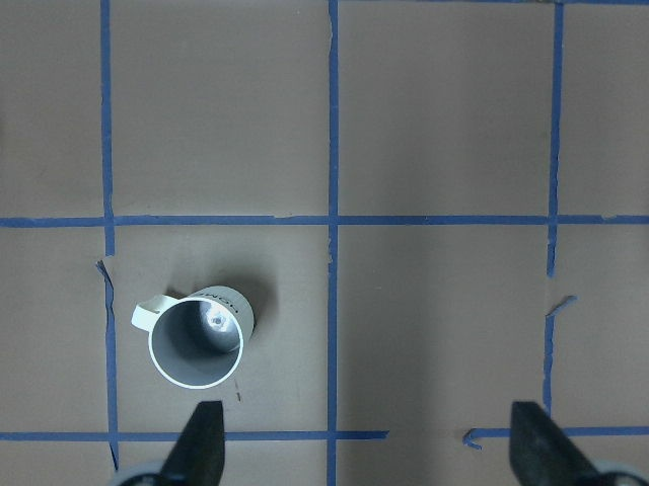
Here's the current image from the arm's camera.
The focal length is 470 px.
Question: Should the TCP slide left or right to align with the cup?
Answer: Left

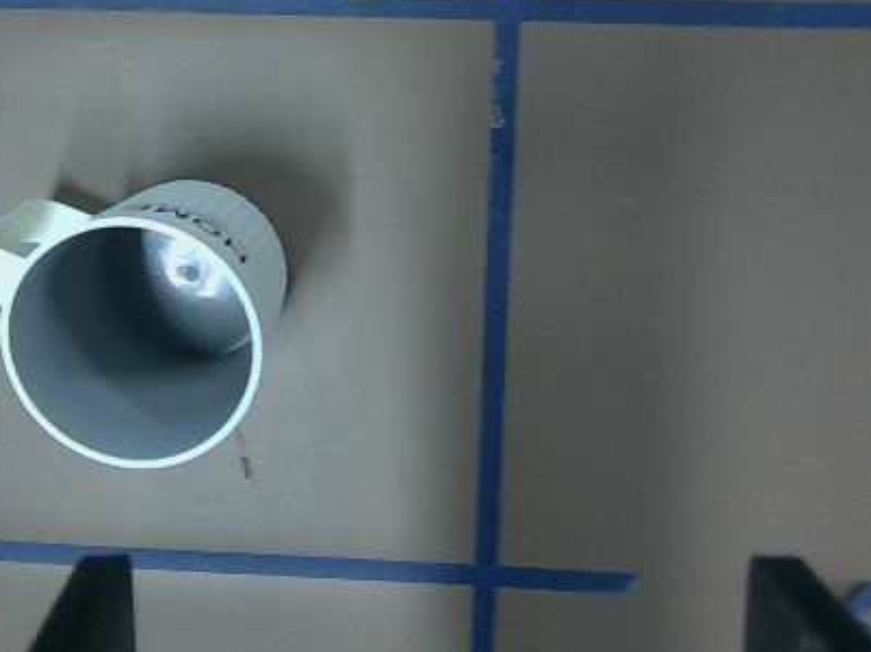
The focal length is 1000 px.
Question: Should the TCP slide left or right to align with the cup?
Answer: Left

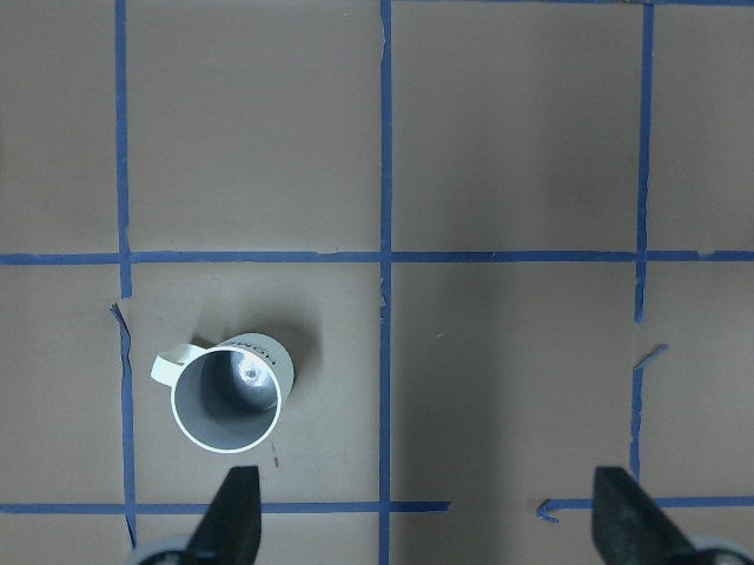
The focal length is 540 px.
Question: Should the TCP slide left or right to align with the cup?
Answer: Left

